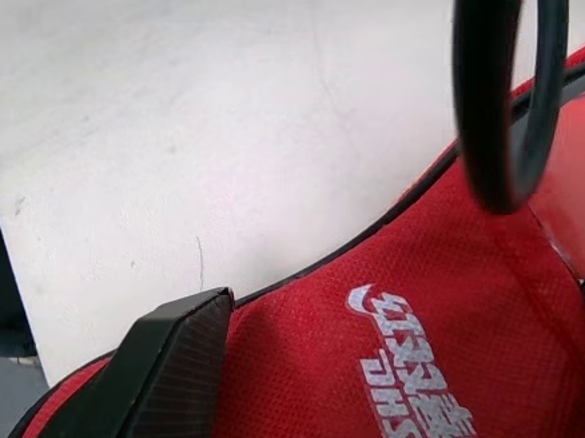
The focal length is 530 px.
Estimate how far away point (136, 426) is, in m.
0.062
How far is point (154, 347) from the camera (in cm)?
7.2
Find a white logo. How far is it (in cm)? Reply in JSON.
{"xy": [414, 405], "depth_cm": 9.0}
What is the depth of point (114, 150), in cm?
15.8
